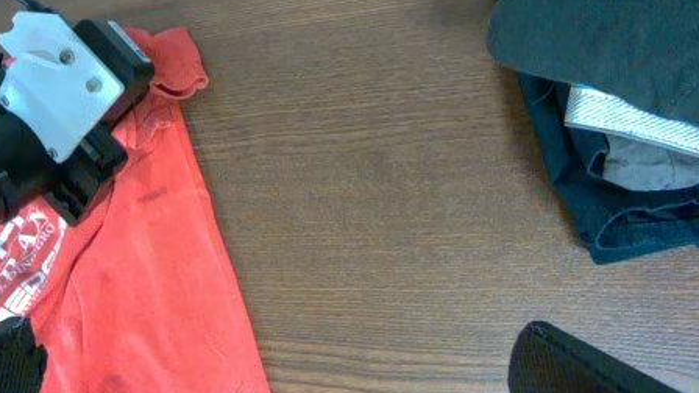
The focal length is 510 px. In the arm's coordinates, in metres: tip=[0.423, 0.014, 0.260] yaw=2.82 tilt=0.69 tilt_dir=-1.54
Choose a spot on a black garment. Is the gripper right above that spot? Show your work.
Black garment: at (631, 223)
Spot straight below the gripper: (382, 291)
Error right in the image ~ 0.144 m
Error up in the image ~ 0.042 m
Image right, in the arm's axes = (cos(yaw), sin(yaw)) = (cos(2.82), sin(2.82)) = (-0.949, 0.316)
Image up, in the arm's axes = (-sin(yaw), cos(yaw)) = (-0.316, -0.949)
Move = error right * image right + error up * image up = 0.144 * (-0.949, 0.316) + 0.042 * (-0.316, -0.949) = (-0.150, 0.006) m
Target = tip + move = (0.423, 0.014) + (-0.150, 0.006) = (0.273, 0.020) m
Distance to move = sqrt((-0.150)**2 + 0.006**2) = 0.150 m
Lined up (within 0.02 m)? 0.150 >= 0.02, so no
